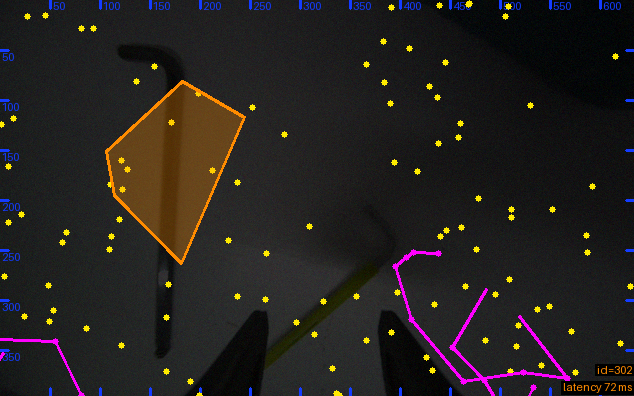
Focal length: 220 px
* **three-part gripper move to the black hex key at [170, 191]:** 0.101 m to the left / 0.024 m up / 0.072 m forward
